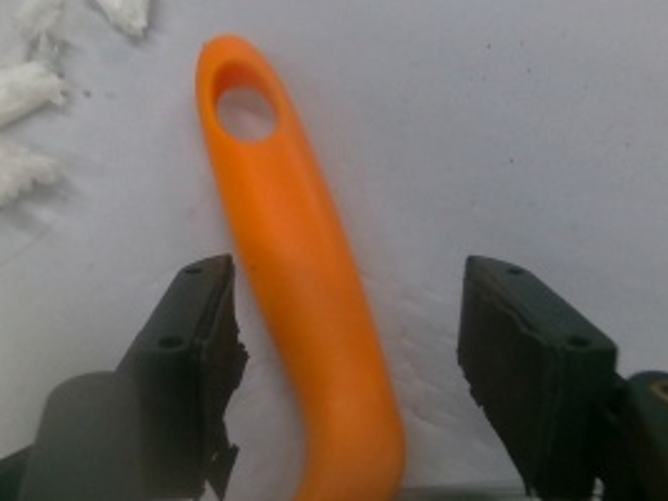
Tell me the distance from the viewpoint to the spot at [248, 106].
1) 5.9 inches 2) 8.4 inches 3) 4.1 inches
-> 1
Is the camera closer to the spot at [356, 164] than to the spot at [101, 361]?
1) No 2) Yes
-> 1
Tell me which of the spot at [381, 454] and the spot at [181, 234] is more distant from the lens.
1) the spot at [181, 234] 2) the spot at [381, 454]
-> 1
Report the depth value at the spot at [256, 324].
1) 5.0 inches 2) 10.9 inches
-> 1
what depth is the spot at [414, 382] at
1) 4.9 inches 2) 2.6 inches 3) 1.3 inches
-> 1
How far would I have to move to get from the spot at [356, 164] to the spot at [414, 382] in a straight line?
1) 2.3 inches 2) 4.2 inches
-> 1
